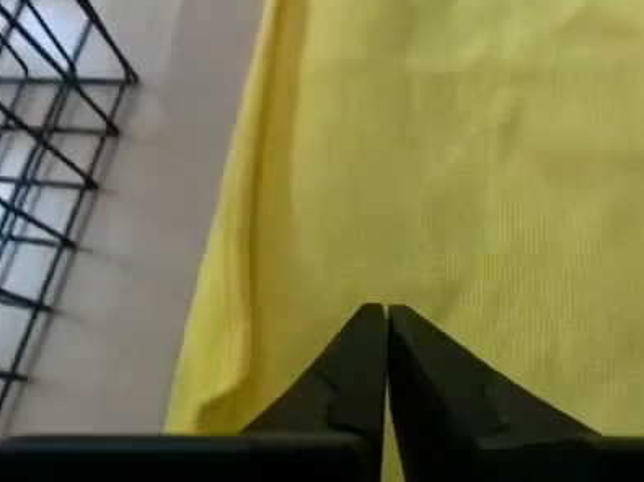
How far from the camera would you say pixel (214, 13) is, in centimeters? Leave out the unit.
23.5
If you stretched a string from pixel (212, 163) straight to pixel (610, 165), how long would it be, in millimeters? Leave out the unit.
138
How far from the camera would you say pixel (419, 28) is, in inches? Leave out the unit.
7.6
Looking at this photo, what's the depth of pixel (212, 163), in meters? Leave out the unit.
0.204
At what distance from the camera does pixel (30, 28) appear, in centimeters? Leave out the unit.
26.7
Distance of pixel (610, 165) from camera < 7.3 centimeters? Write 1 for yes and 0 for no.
0
